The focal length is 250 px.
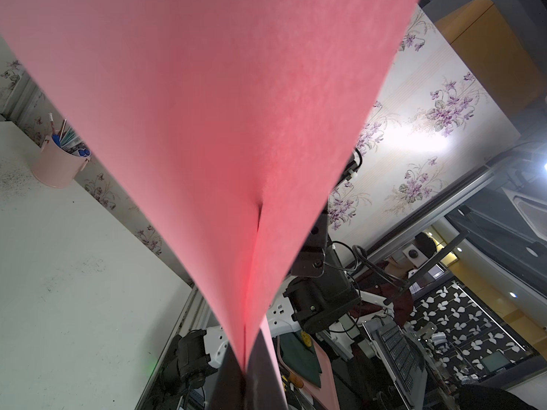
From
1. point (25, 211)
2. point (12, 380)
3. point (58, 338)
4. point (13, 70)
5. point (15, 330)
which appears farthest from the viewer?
point (13, 70)

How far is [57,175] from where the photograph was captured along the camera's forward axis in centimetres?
59.7

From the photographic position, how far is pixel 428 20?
61.0cm

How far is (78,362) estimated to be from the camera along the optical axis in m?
0.437

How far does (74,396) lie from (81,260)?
0.876 ft

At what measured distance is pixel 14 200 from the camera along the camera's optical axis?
0.512 metres

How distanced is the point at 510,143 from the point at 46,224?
1151 mm

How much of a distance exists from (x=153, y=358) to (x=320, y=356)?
83.2 cm

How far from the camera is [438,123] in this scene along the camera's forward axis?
0.680 m

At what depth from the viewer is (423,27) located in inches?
24.21

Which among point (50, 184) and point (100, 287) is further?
point (50, 184)

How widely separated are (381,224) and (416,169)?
16.7 cm

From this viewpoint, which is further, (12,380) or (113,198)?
(113,198)

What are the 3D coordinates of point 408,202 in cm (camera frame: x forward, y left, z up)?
(74.8, -37.7, 0.7)

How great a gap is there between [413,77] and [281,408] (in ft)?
2.499

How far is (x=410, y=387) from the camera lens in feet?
2.071

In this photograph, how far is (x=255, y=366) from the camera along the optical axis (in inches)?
2.86

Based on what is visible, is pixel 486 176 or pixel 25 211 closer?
pixel 25 211

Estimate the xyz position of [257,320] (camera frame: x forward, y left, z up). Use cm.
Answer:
(8.7, 0.6, -3.7)

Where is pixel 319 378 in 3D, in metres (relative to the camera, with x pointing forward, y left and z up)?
(1.034, -0.176, -0.644)

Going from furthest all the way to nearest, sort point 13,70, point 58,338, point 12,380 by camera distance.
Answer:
point 13,70 > point 58,338 > point 12,380

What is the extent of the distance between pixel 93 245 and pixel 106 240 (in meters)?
0.040

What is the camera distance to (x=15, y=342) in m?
0.382
